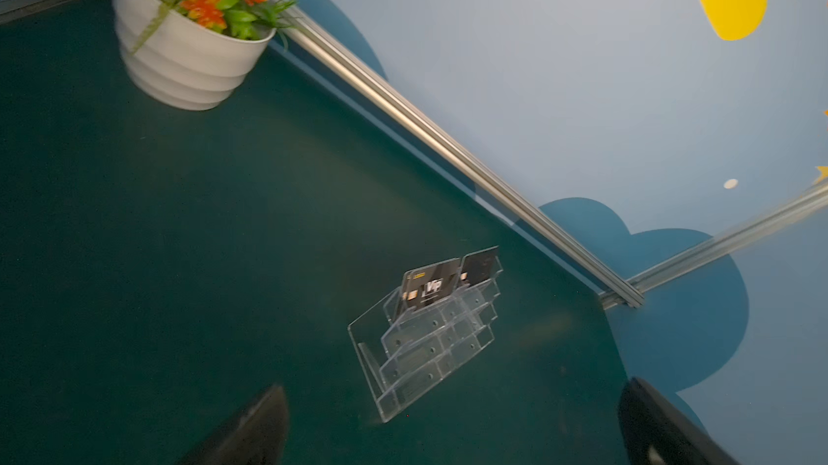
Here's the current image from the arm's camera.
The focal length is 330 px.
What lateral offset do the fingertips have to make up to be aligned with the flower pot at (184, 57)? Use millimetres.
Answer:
Left: 235 mm.
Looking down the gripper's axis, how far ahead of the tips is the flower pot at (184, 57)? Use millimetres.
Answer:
249 mm.
